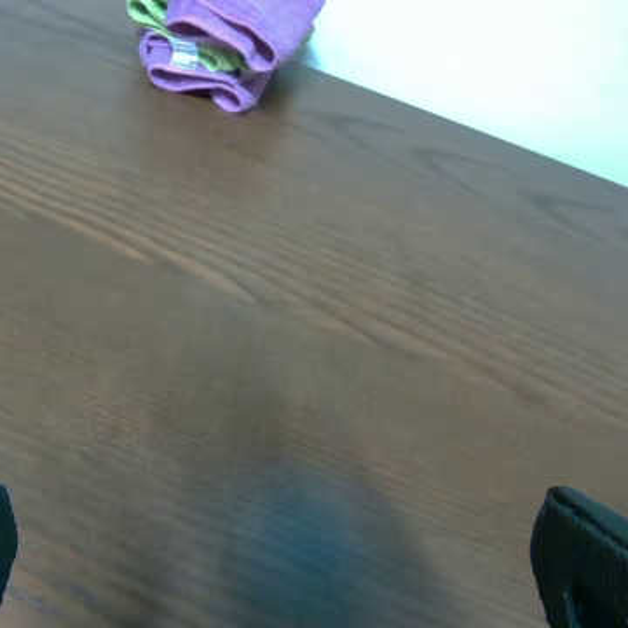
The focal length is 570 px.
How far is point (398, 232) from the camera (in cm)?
41.0
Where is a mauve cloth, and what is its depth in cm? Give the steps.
Pixel: (262, 27)
Endpoints: (177, 35), (307, 35)
Size in pixels = 307 - 177 = 130 px
Actual size ≈ 10.2 cm
Depth = focal length * actual size / size in pixels = 570 * 10.2 / 130 = 44.7 cm
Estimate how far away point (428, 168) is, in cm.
49.0
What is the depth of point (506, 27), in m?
0.524
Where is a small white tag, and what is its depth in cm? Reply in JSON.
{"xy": [185, 53], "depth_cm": 44.0}
